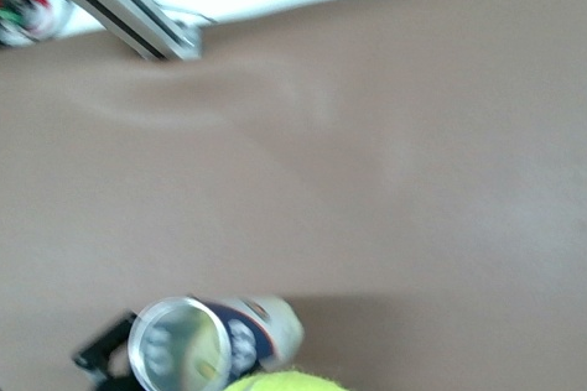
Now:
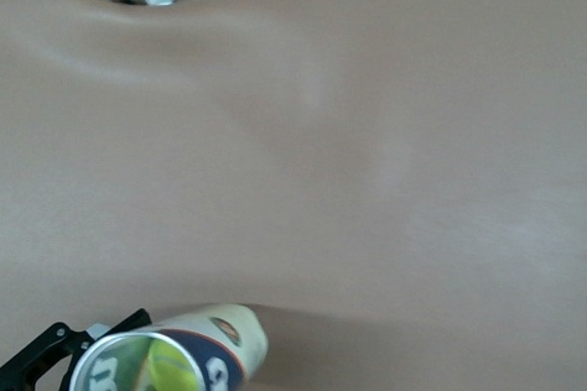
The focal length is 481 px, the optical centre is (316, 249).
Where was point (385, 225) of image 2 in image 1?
[396, 219]
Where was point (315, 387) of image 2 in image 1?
[349, 365]
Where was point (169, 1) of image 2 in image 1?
[196, 55]
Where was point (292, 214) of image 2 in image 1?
[315, 218]
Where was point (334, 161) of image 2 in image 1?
[346, 169]
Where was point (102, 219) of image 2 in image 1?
[159, 240]
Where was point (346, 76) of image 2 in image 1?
[348, 95]
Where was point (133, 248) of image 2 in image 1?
[186, 261]
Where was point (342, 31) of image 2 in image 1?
[341, 58]
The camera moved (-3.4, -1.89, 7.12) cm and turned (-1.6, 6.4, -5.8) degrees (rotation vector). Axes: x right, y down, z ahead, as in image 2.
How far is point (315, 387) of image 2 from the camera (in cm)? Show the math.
In image 1: (349, 365)
Lens distortion: small
Without the rotation = (349, 365) rotated by (1.6, -6.4, 5.8) degrees = (284, 351)
Parallax in y = 351 − 387 = -36 px
Pixels from centre = 351 − 249 = 102 px
Depth = (focal length × move down − pixels from centre × move ahead) ÷ parallax = (481 × (-1.89) − 102 × 7.12) ÷ (-36) = (-909.09 − 726.24) ÷ (-36) = -1635.33 ÷ (-36) = 45.4 cm
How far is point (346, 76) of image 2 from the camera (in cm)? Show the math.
In image 1: (348, 95)
Lens distortion: small
Without the rotation = (348, 95) rotated by (1.6, -6.4, 5.8) degrees = (311, 82)
Parallax in x = 311 − 346 = -35 px
Pixels from centre = 311 − 316 = -5 px
Depth = (focal length × move right − pixels from centre × move ahead) ÷ parallax = (481 × (-3.4) − (-5) × 7.12) ÷ (-35) = (-1635.4 − (-35.6)) ÷ (-35) = -1599.8 ÷ (-35) = 45.7 cm
